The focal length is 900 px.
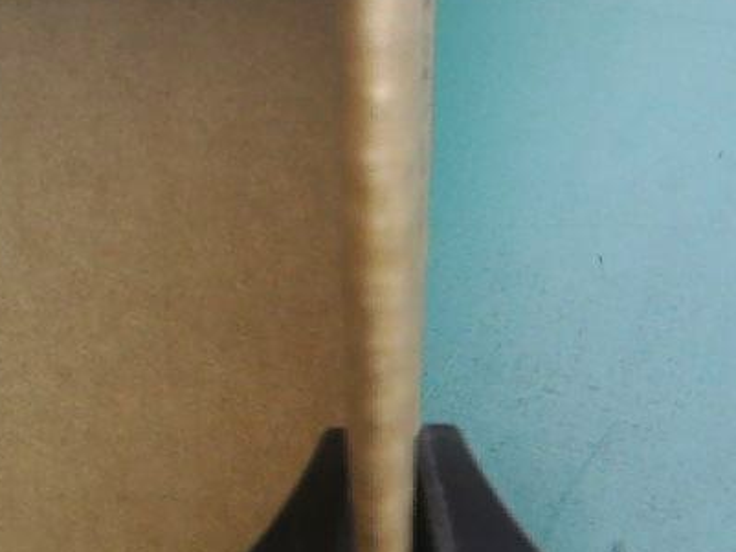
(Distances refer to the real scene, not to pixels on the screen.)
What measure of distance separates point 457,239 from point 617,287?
8.7 cm

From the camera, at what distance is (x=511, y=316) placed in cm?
46.8

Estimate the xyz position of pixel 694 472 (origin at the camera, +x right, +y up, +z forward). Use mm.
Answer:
(151, -91, 421)

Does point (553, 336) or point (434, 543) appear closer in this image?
point (434, 543)

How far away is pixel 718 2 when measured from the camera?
0.53 m

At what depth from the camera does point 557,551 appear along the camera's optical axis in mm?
418

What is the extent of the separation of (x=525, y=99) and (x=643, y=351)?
0.16 metres

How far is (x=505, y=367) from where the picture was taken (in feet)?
1.50

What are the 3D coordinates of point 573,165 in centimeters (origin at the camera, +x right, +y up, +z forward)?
(11.3, 6.1, 49.7)

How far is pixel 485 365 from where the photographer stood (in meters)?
0.46

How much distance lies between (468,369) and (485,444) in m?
0.04

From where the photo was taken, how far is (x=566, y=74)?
52.3 cm

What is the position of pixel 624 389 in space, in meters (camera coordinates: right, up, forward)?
(0.125, -0.055, 0.442)

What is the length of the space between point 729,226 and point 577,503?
164 mm

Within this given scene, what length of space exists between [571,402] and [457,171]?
0.477ft

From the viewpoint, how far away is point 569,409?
1.452 feet

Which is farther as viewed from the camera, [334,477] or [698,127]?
[698,127]

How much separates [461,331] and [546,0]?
219mm

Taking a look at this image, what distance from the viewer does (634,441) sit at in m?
0.43

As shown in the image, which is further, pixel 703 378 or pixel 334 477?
pixel 703 378

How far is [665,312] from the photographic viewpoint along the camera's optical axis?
454 millimetres
